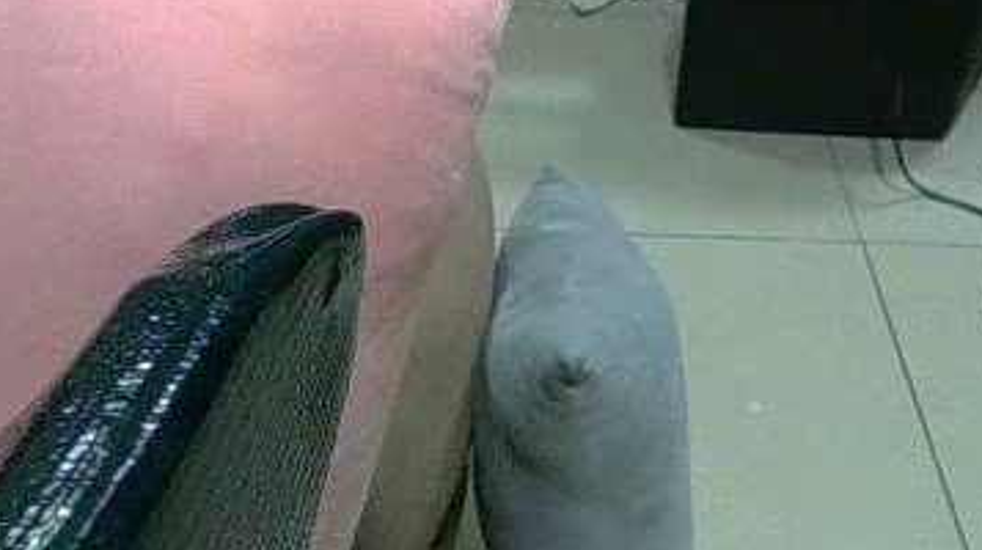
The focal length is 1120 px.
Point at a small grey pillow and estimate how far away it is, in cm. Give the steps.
Position in the image: (579, 521)
Edge pixels: (474, 489), (689, 489)
Size in the image = 689 - 474 = 215 px
Real size ≈ 14.5 cm
Depth = focal length · real size / size in the image = 1120 · 14.5 / 215 = 75.5 cm
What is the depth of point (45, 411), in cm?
6.6
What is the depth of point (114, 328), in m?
0.072
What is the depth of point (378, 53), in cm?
30.8
